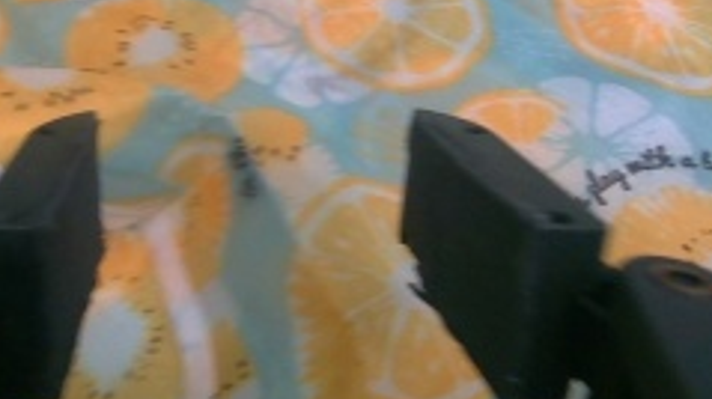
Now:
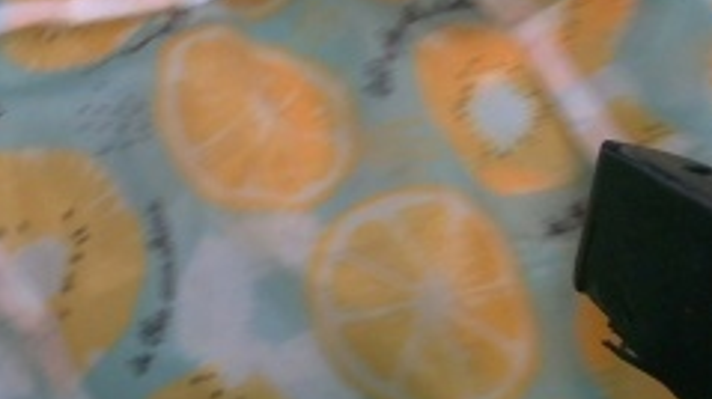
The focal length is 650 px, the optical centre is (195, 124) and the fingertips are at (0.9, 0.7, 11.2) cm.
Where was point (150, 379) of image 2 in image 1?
out of view
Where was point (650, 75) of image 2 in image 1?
[244, 298]
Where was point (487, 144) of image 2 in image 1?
[90, 384]
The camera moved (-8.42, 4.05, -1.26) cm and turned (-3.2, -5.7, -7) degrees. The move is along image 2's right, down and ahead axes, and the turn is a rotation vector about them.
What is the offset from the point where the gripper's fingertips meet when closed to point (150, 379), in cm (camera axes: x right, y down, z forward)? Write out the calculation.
In image 1: out of view, so can't triangulate
Estimated depth ~ 13.0 cm
Right of the camera = (x - centre x) * depth / focal length = (150 - 195) * 13.0 / 650 = -0.9 cm
Down from the camera = (y - centre y) * depth / focal length = (379 - 124) * 13.0 / 650 = 5.1 cm
Offset = (right, down, depth) - fingertips = (-0.9, 5.1, 13.0) - (0.9, 0.7, 11.2) = (-1.8, 4.4, 1.8) cm
Between the fingers? no
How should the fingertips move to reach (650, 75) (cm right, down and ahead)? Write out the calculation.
In image 1: (244, 298)
Lens distortion: small
Corrected for the turn = (244, 298) rotated by (3.2, 5.7, 7) degrees = (289, 270)
Parallax in x = 289 - 650 = -361 px
Pixels from centre = 289 - 195 = 94 px
Depth = (focal length * move right - pixels from centre * move ahead) / parallax = (650 * (-8.42) - 94 * (-1.26)) / (-361) = (-5473 - (-118.44)) / (-361) = -5354.56 / (-361) = 14.8 cm
Right of the camera = (x - centre x) * depth / focal length = (650 - 195) * 14.8 / 650 = 10.4 cm
Down from the camera = (y - centre y) * depth / focal length = (75 - 124) * 14.8 / 650 = -1.1 cm
Offset = (right, down, depth) - fingertips = (10.4, -1.1, 14.8) - (0.9, 0.7, 11.2) = (9.5, -1.8, 3.6) cm
Between the fingers? no
